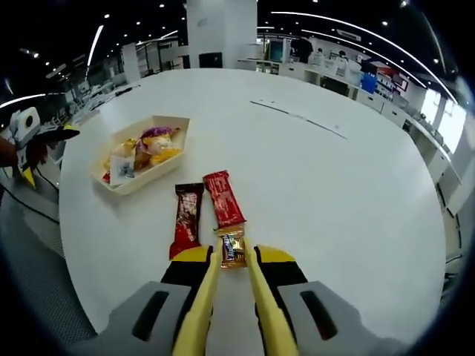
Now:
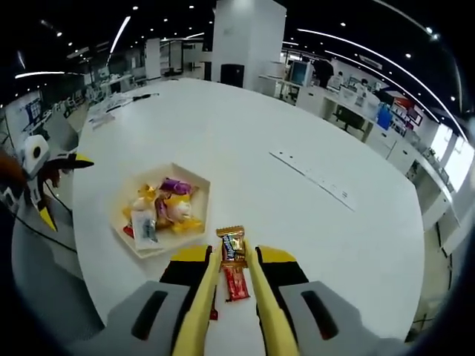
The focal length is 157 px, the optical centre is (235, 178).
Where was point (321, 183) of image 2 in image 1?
[309, 118]
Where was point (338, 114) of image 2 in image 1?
[323, 86]
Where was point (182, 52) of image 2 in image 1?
[159, 52]
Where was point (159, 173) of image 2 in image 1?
[140, 126]
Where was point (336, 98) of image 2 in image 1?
[317, 69]
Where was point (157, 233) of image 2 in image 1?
[135, 171]
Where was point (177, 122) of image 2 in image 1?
[158, 97]
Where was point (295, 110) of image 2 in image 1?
[274, 77]
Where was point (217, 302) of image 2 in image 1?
[203, 236]
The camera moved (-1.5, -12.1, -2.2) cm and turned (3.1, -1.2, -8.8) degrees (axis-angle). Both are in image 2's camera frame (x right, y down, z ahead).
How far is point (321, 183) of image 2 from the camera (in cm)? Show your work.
In image 1: (309, 118)
Lens distortion: too large to triangulate
Depth ≈ 39.1 cm
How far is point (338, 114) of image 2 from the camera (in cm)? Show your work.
In image 1: (323, 86)
Lens distortion: too large to triangulate
Depth ≈ 246.9 cm
